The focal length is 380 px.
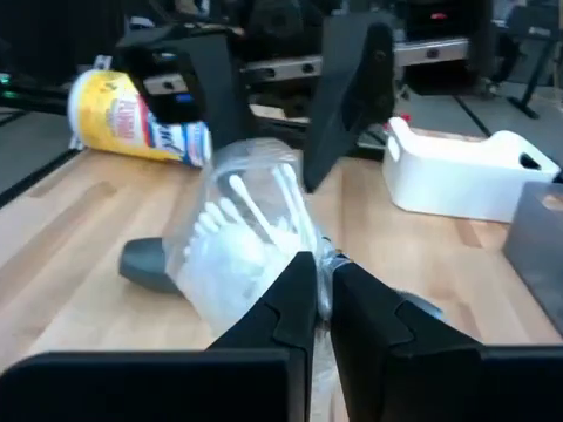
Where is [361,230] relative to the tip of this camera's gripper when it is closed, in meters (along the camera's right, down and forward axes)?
(0.081, 0.005, 0.337)

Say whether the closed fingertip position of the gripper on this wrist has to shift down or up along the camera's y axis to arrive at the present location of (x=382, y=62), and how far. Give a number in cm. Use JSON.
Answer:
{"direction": "up", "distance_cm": 8.1}

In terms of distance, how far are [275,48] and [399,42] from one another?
6.0cm

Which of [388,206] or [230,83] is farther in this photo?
[388,206]

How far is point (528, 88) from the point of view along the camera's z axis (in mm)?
3756

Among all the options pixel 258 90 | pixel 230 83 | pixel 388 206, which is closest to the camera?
pixel 230 83

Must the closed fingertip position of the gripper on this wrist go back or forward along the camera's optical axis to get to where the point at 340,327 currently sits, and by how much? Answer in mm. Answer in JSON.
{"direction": "back", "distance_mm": 22}

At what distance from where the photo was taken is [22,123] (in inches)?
98.80

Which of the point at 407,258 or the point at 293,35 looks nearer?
the point at 293,35

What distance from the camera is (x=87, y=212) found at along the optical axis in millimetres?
425

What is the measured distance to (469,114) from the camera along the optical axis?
350.0cm

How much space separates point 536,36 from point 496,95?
73.0 cm

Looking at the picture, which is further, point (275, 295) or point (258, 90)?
point (258, 90)

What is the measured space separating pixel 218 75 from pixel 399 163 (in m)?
0.350

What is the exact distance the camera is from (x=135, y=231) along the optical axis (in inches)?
15.94

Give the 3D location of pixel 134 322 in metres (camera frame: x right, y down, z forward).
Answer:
(-0.118, 0.090, 0.309)

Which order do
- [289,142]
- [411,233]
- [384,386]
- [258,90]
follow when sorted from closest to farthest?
[384,386]
[258,90]
[411,233]
[289,142]

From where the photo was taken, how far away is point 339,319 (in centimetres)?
8.7

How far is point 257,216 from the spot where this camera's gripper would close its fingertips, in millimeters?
37

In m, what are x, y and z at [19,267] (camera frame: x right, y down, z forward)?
(-0.235, 0.051, 0.345)

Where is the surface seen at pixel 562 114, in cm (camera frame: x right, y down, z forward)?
(292.0, -100.5, 384.2)

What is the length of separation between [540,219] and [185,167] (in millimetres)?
428

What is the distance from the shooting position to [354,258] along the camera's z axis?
0.403 m

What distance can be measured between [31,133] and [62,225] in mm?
2455

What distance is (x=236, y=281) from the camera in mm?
124

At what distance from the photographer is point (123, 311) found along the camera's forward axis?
317 millimetres

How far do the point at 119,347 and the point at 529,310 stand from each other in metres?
0.369
